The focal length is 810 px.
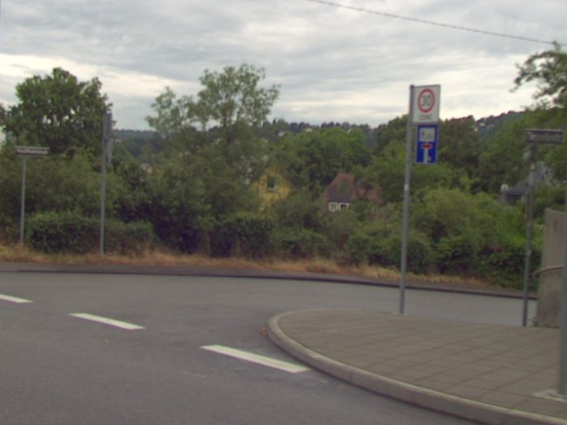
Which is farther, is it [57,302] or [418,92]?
[418,92]

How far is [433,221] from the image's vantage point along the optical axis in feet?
88.4

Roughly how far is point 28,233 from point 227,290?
228 inches

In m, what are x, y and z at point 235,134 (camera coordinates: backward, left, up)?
(-51.96, 3.19, 4.86)

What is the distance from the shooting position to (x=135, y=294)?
47.1 feet

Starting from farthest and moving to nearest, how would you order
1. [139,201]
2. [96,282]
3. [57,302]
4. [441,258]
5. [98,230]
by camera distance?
[441,258], [139,201], [98,230], [96,282], [57,302]

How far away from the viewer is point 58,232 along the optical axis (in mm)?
19793

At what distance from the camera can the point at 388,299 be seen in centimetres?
1904

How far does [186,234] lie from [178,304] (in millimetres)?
10571

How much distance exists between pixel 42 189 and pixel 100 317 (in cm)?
1197

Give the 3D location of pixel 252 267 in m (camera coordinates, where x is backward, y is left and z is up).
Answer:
(-22.08, 0.89, -1.45)

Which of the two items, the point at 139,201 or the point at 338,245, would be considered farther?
the point at 338,245

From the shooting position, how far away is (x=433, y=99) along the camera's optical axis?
1305 centimetres

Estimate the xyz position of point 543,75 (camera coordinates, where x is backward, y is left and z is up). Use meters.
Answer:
(-12.67, -3.89, 2.03)

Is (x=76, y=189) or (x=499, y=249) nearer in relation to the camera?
(x=76, y=189)

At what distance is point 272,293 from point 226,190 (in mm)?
7328

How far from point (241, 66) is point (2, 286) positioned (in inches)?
1335

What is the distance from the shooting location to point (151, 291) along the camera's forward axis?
1465 centimetres

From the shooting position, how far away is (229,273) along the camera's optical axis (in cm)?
2056

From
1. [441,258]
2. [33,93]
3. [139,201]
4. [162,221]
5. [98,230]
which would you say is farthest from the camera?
[33,93]

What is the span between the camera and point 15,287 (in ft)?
45.6

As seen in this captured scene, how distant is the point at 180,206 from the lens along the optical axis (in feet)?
73.9

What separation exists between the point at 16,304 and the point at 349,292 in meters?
9.73
